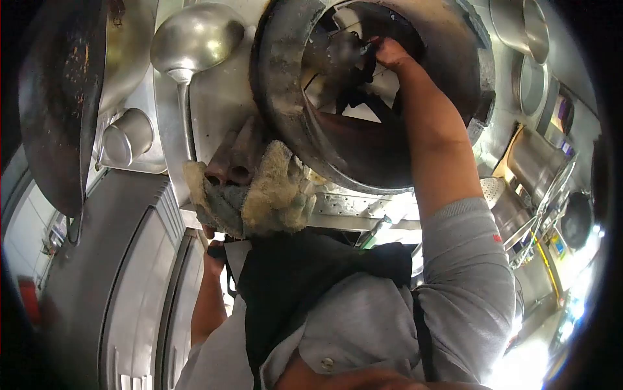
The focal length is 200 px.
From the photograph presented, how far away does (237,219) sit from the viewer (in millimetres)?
257

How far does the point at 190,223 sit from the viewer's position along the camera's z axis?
1.517 ft

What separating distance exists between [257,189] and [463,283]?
256 millimetres

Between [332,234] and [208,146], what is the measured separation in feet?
1.20

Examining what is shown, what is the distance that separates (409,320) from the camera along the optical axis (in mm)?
131

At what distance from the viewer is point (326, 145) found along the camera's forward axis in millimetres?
297

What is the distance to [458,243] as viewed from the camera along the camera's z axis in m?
0.15

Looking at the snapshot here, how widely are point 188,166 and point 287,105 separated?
15.7 centimetres

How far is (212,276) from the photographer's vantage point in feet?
1.51

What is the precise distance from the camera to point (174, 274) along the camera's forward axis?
1125 mm

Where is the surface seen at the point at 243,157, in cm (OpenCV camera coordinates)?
(-7.5, -3.5, 24.3)

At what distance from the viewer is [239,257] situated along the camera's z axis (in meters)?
0.48

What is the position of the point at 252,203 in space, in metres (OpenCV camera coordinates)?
(-0.066, 0.024, 0.256)

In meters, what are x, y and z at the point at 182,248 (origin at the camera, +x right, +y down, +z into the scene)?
(-0.937, 0.487, 1.288)

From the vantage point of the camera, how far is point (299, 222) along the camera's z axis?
0.31m
